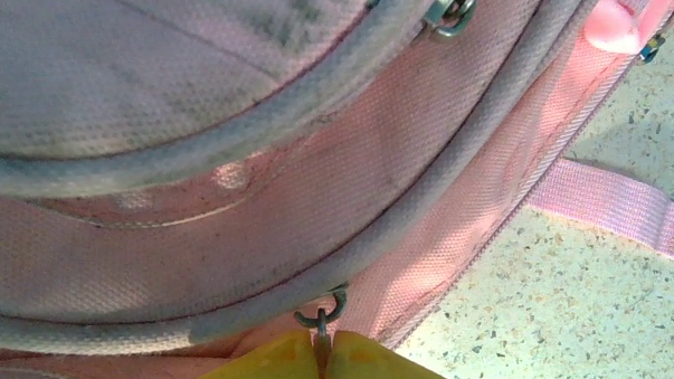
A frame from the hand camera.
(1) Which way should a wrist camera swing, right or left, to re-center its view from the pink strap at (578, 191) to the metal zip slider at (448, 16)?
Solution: Left
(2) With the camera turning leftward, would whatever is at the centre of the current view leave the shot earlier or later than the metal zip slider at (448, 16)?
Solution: Later
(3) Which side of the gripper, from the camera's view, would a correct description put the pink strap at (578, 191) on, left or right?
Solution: Right
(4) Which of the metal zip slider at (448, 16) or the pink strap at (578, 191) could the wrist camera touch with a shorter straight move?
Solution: The metal zip slider
